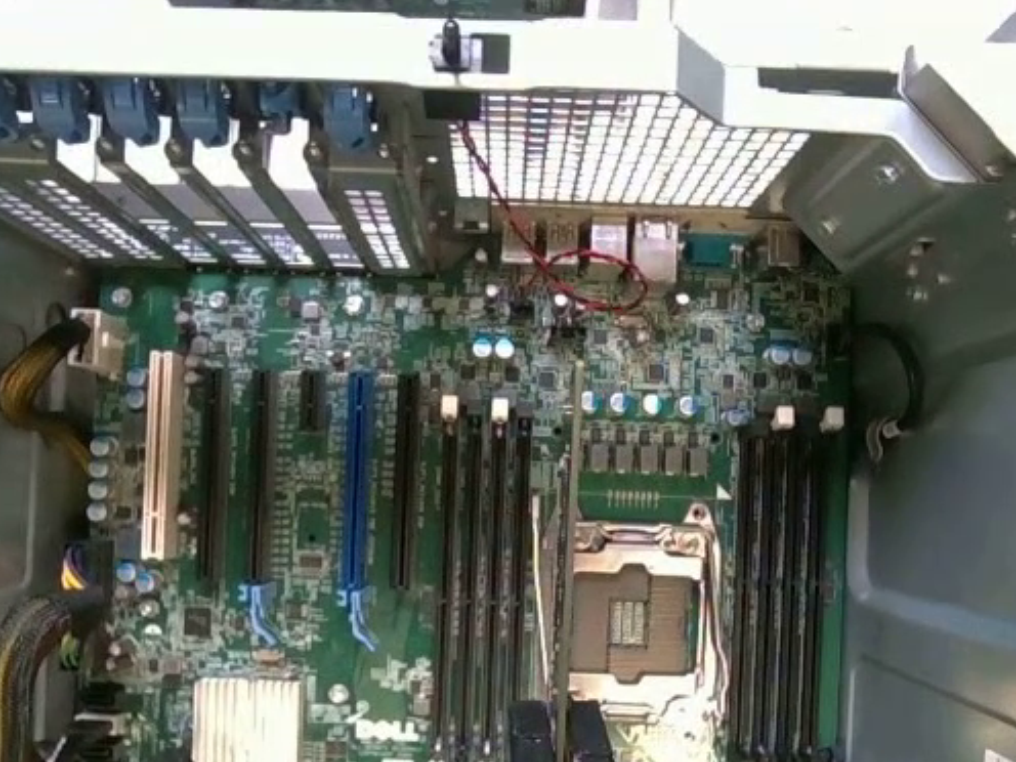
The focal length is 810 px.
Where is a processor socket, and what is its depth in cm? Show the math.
Position in the image: (644, 578)
Edges: (639, 720), (647, 525)
Size in pixels = √((647 − 639)² + (720 − 525)²) = 195 px
True size ≈ 8.1 cm
Distance = focal length × true size ÷ size in pixels = 810 × 8.1 ÷ 195 = 33.6 cm
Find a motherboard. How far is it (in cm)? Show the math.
Position in the image: (379, 496)
Edges: (112, 582), (842, 538)
Size in pixels = √((842 − 112)² + (582 − 538)²) = 731 px
True size ≈ 30.7 cm
Distance = focal length × true size ÷ size in pixels = 810 × 30.7 ÷ 731 = 34.0 cm
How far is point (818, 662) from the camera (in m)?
0.336
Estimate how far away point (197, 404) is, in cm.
34.2
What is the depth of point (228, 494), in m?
0.341
